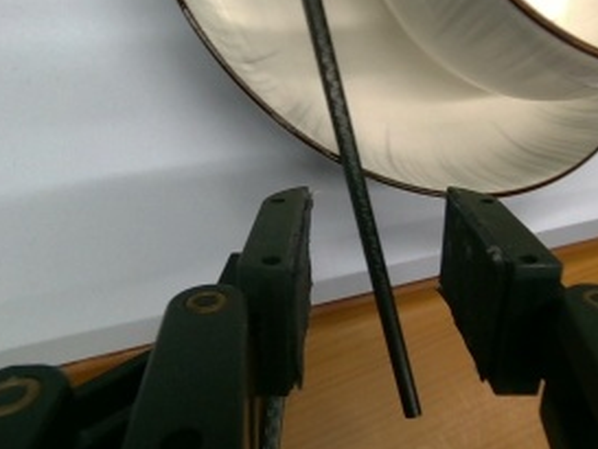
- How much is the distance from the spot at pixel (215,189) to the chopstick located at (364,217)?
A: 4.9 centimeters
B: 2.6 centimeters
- A
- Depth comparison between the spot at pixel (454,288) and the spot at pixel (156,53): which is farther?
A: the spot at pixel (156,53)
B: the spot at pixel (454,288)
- A
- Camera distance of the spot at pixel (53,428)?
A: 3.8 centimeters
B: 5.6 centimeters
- B
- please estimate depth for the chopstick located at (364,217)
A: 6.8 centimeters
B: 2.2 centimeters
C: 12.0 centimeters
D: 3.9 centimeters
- C
